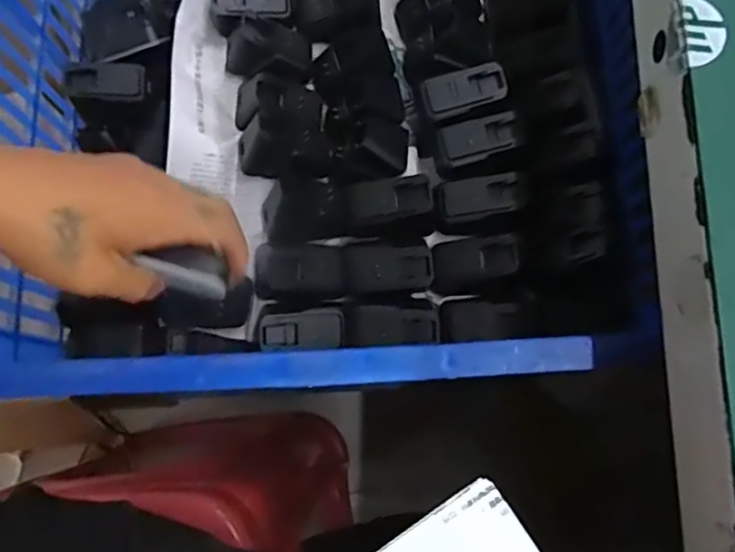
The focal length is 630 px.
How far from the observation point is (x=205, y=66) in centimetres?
51.7

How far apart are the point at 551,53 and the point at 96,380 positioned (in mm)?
405

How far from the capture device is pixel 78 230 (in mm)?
310

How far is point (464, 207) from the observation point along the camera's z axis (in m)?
0.468

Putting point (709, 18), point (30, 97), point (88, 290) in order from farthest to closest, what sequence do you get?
point (30, 97)
point (88, 290)
point (709, 18)

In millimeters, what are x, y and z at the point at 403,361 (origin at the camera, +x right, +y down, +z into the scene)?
(20, 47, 346)

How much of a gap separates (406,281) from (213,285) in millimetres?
147

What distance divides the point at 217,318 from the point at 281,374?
140mm

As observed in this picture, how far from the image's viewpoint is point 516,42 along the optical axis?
0.515m

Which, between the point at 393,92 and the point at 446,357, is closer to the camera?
the point at 446,357

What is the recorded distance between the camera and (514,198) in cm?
46.0

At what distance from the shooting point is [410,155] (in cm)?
50.2

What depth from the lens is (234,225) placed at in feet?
1.220

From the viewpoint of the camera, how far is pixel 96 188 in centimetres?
31.9

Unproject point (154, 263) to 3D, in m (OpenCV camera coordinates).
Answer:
(-0.118, -0.007, 0.351)

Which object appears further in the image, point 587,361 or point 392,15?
point 392,15

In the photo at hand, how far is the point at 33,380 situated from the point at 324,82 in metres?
0.308

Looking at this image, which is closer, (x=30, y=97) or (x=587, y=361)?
(x=587, y=361)

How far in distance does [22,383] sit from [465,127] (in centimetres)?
33.7

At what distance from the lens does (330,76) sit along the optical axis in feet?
1.684

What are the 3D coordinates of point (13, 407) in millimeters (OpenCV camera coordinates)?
(-372, 138, 674)

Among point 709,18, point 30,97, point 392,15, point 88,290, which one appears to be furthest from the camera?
point 392,15
